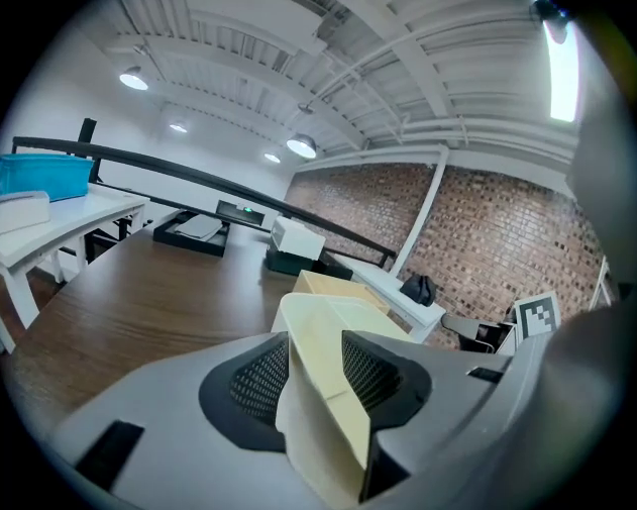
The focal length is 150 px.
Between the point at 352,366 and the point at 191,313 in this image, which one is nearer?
the point at 352,366

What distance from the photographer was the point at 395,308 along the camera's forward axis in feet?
2.550

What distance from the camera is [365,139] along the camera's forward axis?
2812 mm

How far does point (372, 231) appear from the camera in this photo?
249.9cm

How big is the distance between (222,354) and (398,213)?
2554mm

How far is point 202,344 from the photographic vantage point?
0.174m

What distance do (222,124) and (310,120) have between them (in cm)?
297.1

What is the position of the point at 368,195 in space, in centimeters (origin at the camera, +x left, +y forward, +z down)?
(-94.9, 267.4, -112.1)

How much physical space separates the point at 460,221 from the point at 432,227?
0.362 metres

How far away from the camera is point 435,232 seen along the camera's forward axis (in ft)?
5.398

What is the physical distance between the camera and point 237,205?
15.919 ft

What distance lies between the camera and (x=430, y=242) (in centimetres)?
168.1

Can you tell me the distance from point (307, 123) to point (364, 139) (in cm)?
145.5

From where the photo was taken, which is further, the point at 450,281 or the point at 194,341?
the point at 450,281

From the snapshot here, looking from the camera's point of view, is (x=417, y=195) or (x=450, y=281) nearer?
(x=450, y=281)

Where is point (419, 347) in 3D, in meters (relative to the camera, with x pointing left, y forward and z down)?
(-0.059, 0.071, 0.055)

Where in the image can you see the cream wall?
(335, 410)

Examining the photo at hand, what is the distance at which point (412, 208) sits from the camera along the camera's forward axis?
197.7 centimetres
